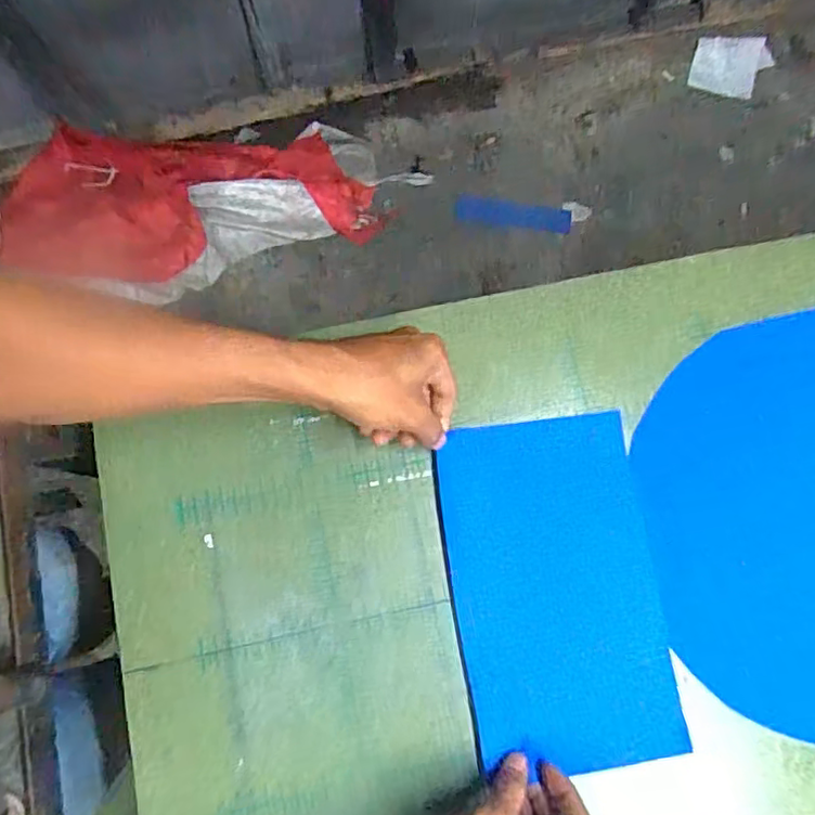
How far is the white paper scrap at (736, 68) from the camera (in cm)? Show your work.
Endpoints: (690, 65), (774, 65)
Physical size ≈ 20.1 cm
Size in pixels = 774 - 690 = 84 px
Focal length ≈ 640 px
Distance from the camera = focal length * physical size / size in pixels = 640 * 20.1 / 84 = 153.1 cm
